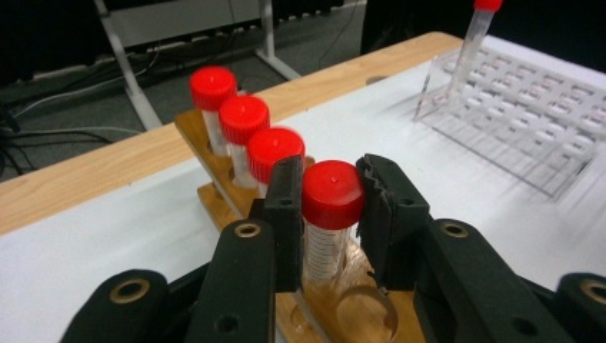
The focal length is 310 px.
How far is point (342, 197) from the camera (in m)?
0.083
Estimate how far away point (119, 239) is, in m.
0.235
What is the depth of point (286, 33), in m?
2.121
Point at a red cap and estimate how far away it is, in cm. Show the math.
Position in the image: (213, 89)
Edge pixels: (190, 88), (236, 88)
Apparent span = 236 − 190 = 46 px
True span ≈ 2.1 cm
Depth = focal length × true span / apparent span = 310 × 2.1 / 46 = 14.2 cm
